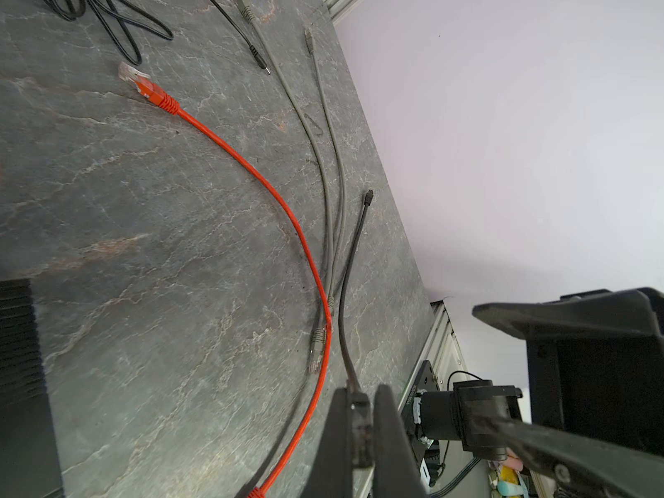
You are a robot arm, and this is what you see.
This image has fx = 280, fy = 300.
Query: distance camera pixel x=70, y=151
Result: About 19.3 centimetres.
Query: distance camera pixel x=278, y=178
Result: About 33.9 centimetres.
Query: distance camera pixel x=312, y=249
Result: About 35.3 centimetres.
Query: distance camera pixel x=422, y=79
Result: About 60.2 centimetres.
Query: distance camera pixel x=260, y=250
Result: About 29.0 centimetres.
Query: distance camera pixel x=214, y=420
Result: About 21.6 centimetres.
